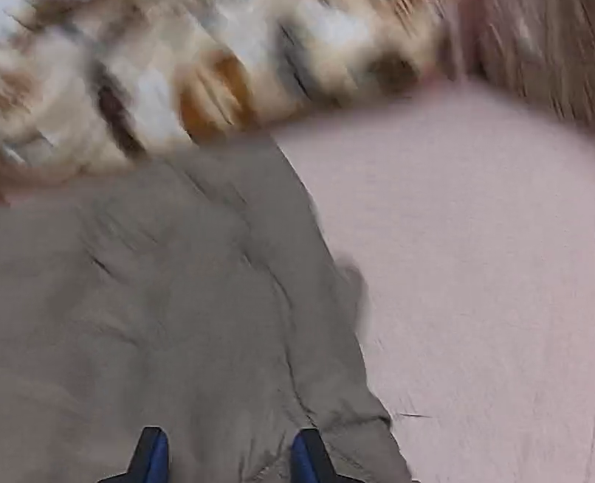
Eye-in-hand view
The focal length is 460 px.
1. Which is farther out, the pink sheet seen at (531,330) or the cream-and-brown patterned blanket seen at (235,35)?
cream-and-brown patterned blanket
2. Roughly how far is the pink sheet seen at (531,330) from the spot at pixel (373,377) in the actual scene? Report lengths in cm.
10.6
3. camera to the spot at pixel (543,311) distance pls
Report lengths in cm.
26.5
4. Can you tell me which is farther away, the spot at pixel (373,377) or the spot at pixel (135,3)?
spot at pixel (135,3)
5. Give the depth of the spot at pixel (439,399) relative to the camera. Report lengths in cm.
23.3
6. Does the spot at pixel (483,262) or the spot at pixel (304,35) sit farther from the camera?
spot at pixel (304,35)
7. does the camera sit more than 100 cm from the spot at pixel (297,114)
no
